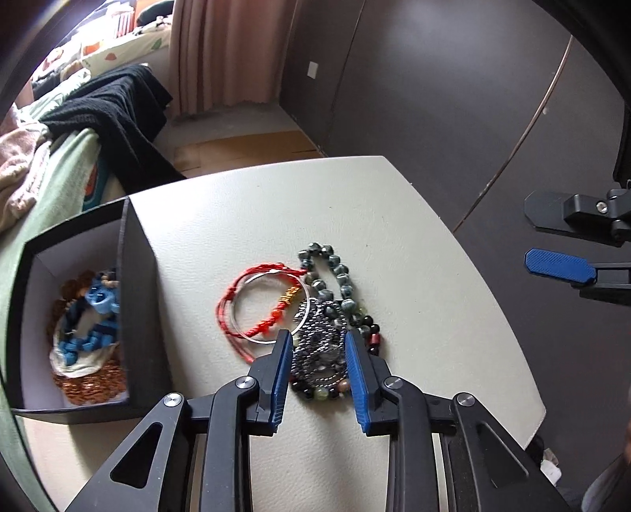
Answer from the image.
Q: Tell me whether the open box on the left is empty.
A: no
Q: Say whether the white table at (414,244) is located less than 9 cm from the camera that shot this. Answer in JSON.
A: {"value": false}
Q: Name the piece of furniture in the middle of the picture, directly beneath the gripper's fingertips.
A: a white table
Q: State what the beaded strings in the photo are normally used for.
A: wearing as jewelry
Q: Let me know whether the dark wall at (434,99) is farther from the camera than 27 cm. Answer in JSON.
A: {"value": true}
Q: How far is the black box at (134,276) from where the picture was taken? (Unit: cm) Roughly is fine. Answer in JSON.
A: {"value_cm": 10}
